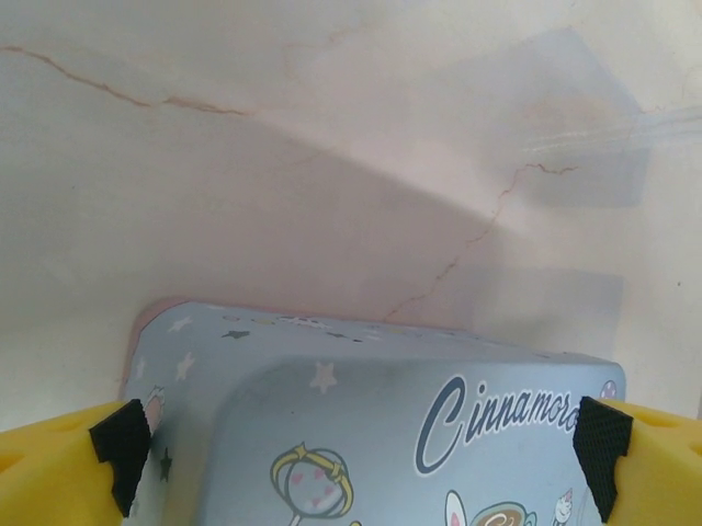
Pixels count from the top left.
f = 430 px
The cartoon-printed box at pixel (291, 421) sits on which side of the fingers, left or right? Answer in a sentence.

The side of the gripper that the cartoon-printed box at pixel (291, 421) is on is the left.

From where this photo was taken, how far away is the cartoon-printed box at pixel (291, 421)? Answer in a sentence.

The cartoon-printed box at pixel (291, 421) sits 75 millimeters from the camera.

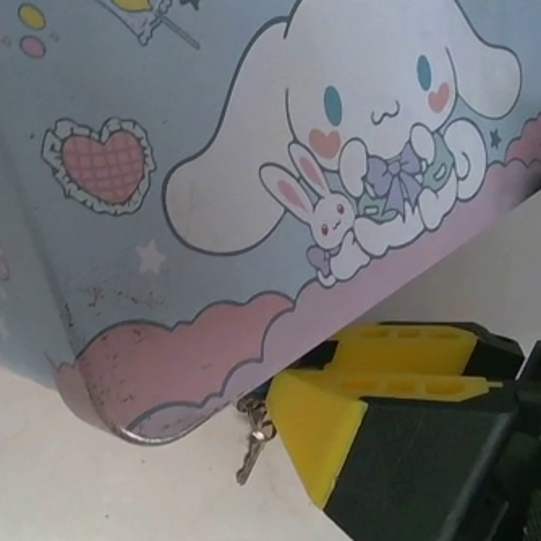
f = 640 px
From where this photo was taken, how far away is the cartoon-printed box at pixel (183, 133)? Answer in a sentence.

The cartoon-printed box at pixel (183, 133) sits 109 millimeters from the camera.

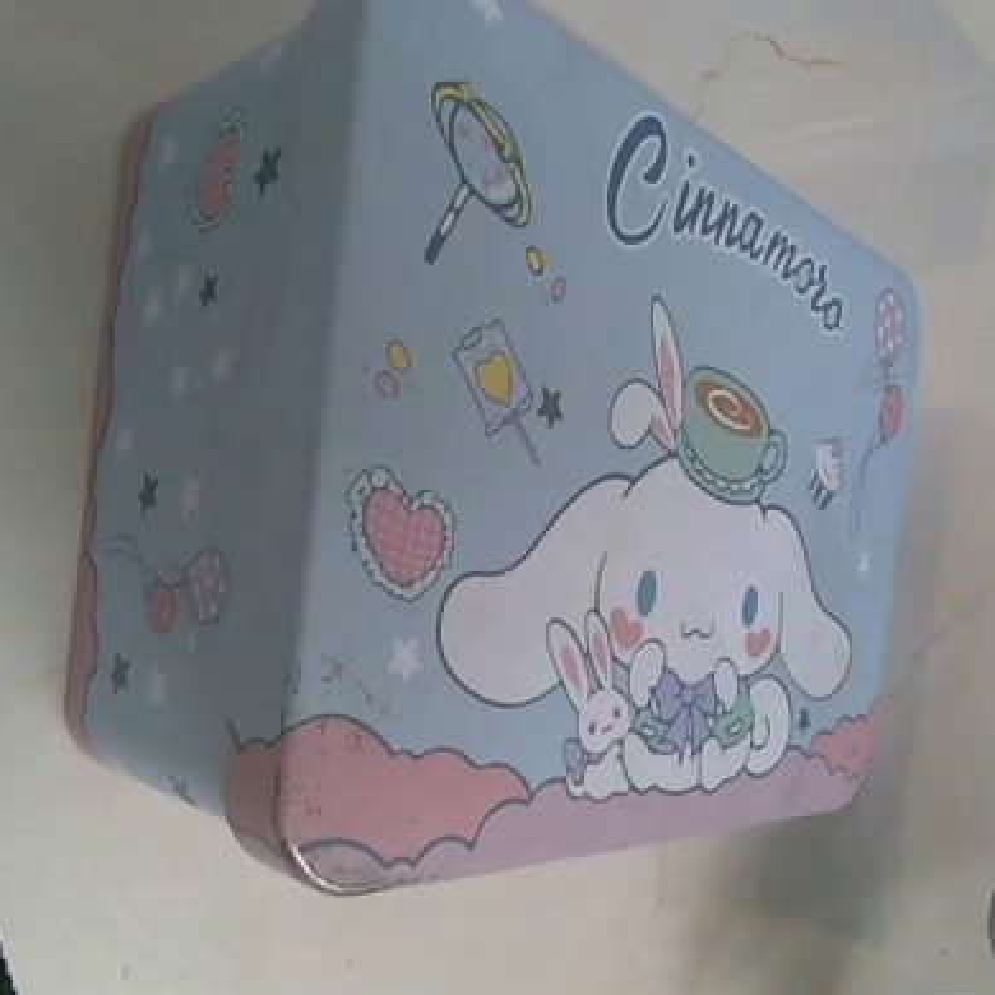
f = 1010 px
From where this photo was taken, how far away is the cartoon-printed box at pixel (498, 473)? Answer in a sentence.

The cartoon-printed box at pixel (498, 473) sits 148 millimeters from the camera.

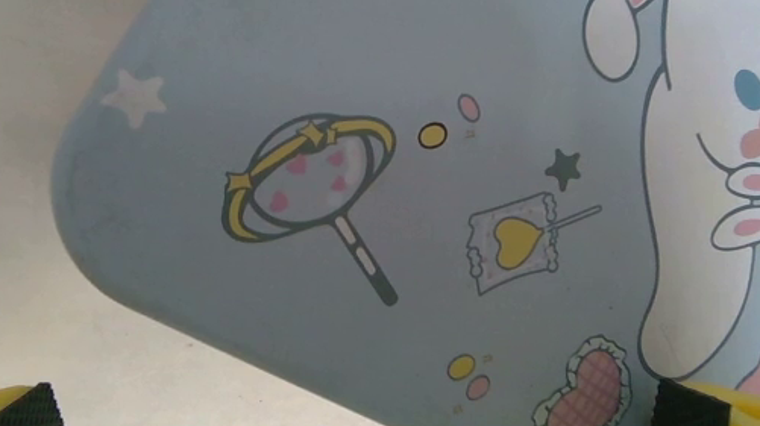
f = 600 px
From where this photo was taken, how far away is the pale blue cartoon-printed box at pixel (451, 137)? Answer in a sentence.

The pale blue cartoon-printed box at pixel (451, 137) sits 93 millimeters from the camera.

